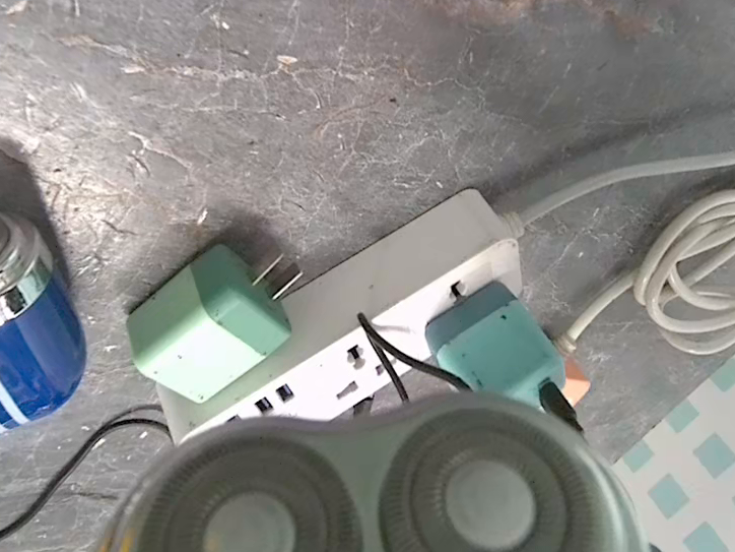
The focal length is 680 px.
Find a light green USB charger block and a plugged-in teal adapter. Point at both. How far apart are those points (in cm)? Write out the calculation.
Light green USB charger block: pixel (210, 323), depth ≈ 23.3 cm
Plugged-in teal adapter: pixel (488, 341), depth ≈ 27.5 cm
Gap across the image ≈ 10.4 cm
Depth gap = 27.5 − 23.3 = 4.2 cm
Distance = √(gap across the image² + depth gap²) = √(10.4² + 4.2²) = 11.2 cm
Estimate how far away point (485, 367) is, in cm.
26.8
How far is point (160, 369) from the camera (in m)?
0.24
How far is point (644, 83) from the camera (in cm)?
31.0
